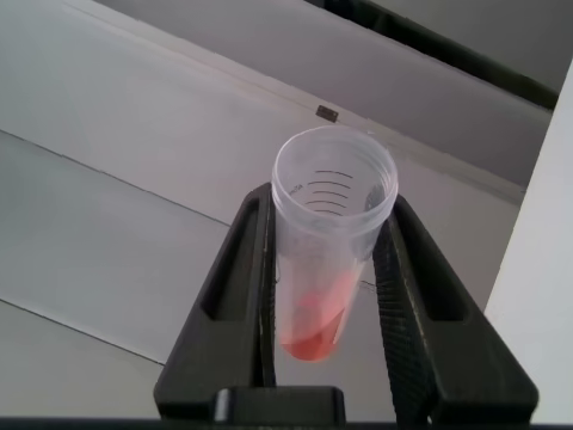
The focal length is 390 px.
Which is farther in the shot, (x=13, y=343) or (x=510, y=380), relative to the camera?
(x=13, y=343)

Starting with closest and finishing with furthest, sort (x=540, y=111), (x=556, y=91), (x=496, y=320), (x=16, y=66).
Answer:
(x=496, y=320), (x=16, y=66), (x=540, y=111), (x=556, y=91)

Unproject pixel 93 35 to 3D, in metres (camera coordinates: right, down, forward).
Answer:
(-0.393, -0.366, 0.777)

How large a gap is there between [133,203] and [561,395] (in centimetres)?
98.5

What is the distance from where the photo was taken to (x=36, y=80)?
0.88m

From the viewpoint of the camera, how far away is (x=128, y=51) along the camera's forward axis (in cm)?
78.3

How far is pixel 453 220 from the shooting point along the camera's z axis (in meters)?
0.86

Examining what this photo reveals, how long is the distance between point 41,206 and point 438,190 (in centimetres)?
97.9

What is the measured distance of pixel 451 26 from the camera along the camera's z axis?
50.80 inches

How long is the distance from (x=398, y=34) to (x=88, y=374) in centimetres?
140.0

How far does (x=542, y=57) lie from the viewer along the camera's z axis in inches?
51.62

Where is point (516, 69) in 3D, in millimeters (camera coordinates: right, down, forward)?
(787, -497, 1314)

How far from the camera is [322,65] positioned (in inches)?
38.10

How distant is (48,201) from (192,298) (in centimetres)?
45.5

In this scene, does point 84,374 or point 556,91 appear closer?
point 84,374

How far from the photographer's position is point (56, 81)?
0.87m

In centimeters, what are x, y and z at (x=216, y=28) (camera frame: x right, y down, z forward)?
(-17.6, -46.9, 96.4)

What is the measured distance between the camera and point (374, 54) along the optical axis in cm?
93.5

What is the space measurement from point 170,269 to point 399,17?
1.09 meters

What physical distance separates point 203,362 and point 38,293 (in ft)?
3.61

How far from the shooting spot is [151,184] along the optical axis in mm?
1009

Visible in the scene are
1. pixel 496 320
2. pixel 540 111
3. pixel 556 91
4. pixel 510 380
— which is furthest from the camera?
pixel 556 91

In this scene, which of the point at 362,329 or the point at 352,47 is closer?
the point at 352,47
